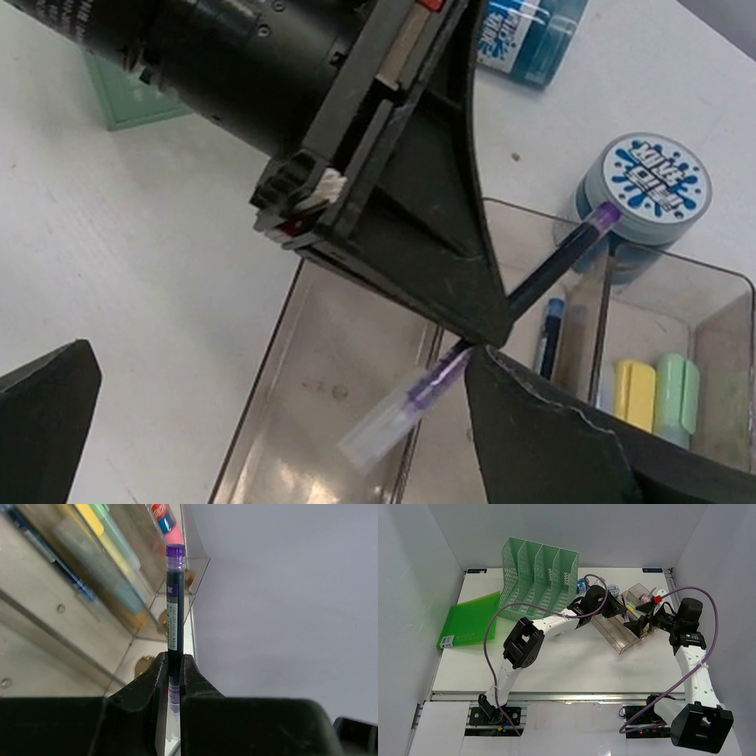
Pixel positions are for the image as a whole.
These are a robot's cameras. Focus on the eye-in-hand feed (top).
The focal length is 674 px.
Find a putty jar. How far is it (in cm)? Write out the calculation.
Location: (650, 184)
Edges: (598, 158), (675, 240)
Apparent size = √((675 - 598)² + (240 - 158)²) = 112 px
True size ≈ 6.2 cm
Distance from the camera = focal length · true size / apparent size = 674 · 6.2 / 112 = 37.3 cm
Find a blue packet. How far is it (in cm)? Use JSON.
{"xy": [527, 21], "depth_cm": 43.7}
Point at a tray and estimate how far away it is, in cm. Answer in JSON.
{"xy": [293, 484], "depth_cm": 35.8}
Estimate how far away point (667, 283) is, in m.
0.386
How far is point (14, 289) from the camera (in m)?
0.401
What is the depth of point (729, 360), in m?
0.358
